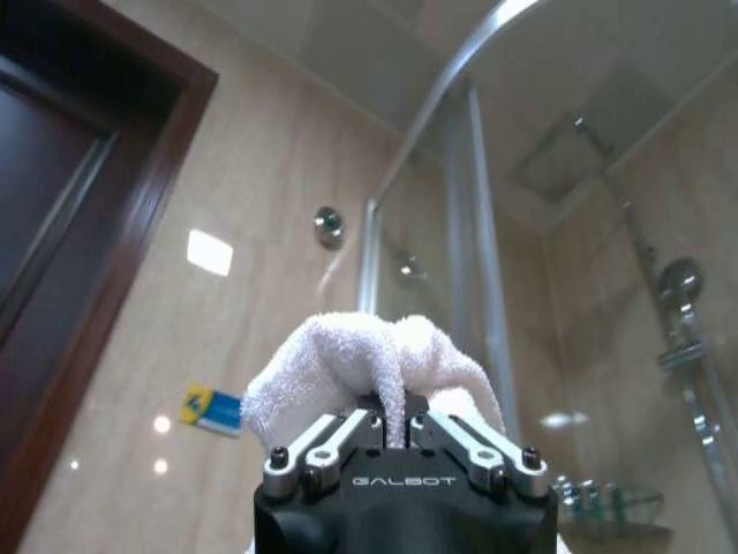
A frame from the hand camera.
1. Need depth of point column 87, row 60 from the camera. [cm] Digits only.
105.8
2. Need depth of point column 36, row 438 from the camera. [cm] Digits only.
64.1
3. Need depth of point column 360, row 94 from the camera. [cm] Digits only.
142.4
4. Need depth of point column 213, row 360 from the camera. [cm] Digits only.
85.4
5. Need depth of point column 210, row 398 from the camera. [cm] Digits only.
81.9
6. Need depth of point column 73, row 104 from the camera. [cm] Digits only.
102.2
